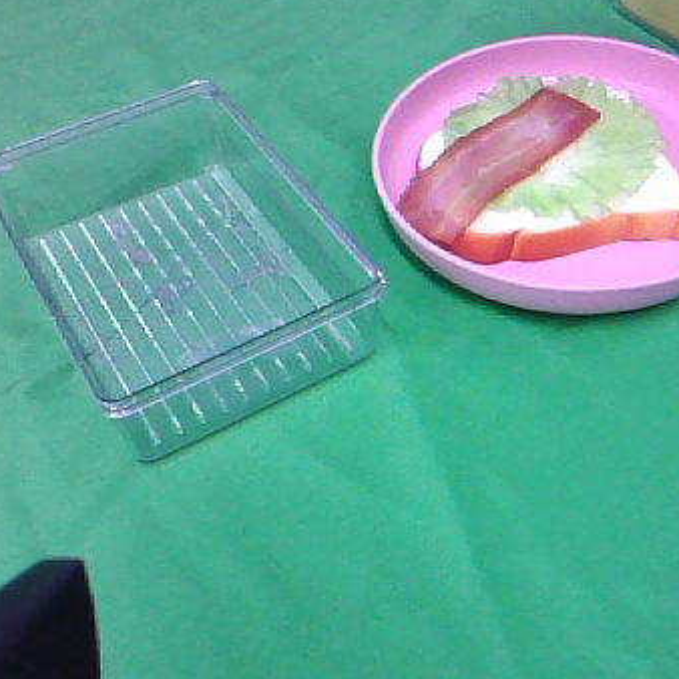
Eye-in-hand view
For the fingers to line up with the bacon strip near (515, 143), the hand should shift 7cm to the right.
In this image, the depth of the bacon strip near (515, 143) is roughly 52cm.
